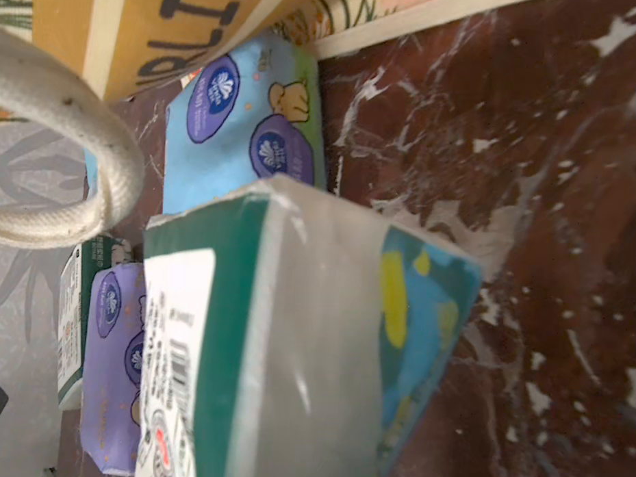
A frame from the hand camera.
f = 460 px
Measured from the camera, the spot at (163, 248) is 3.8 in away.
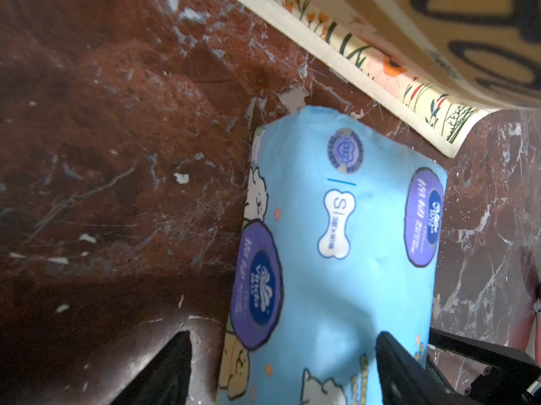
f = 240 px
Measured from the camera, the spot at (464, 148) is 9.9 in away.
